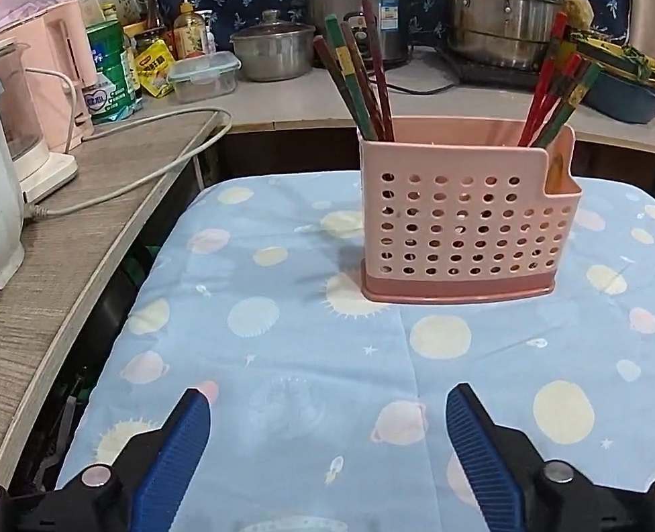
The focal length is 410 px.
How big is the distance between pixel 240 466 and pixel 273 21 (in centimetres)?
86.1

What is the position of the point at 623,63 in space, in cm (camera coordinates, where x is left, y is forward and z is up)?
(-58.1, 58.6, 40.6)

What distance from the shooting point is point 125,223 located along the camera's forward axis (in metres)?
0.373

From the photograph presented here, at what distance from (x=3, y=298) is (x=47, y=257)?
2.49 inches

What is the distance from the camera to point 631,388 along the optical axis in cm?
25.8

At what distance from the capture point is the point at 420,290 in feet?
1.147

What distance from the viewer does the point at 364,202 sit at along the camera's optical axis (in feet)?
1.020

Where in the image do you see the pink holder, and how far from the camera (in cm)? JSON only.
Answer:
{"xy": [459, 229], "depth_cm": 31.2}

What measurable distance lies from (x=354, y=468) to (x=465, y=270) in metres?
0.184

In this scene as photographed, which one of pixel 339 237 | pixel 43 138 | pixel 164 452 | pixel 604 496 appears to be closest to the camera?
pixel 604 496

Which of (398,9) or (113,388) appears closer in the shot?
(113,388)

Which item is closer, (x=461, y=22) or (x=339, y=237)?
(x=339, y=237)

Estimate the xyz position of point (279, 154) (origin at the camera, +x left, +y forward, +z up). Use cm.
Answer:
(9.1, 76.4, 21.2)

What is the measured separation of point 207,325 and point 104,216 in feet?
0.564

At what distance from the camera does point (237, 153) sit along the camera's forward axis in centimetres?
77.2

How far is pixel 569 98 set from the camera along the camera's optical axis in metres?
0.238

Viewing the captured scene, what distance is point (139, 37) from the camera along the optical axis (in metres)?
0.814

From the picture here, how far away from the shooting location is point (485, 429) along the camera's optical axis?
0.293 feet
